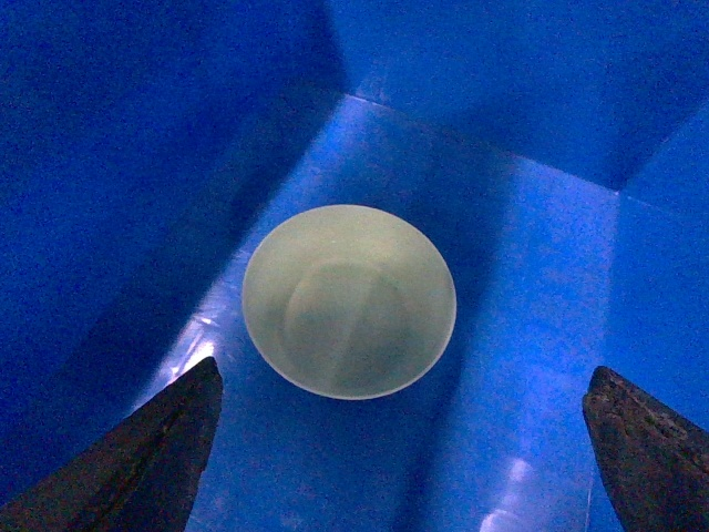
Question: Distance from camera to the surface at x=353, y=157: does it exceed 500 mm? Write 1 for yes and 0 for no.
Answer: 0

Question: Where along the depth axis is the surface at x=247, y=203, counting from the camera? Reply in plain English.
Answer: Its depth is about 326 mm.

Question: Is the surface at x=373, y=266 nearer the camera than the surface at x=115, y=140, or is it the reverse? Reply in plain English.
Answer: Going with the surface at x=115, y=140.

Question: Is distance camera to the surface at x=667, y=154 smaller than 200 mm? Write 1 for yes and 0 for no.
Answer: 0

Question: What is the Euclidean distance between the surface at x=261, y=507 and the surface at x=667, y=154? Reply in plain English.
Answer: My estimate is 349 mm.

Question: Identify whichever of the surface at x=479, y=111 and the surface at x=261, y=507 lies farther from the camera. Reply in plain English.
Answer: It's the surface at x=479, y=111.

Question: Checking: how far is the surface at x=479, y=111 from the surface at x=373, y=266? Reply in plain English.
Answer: Around 167 mm, point to point.

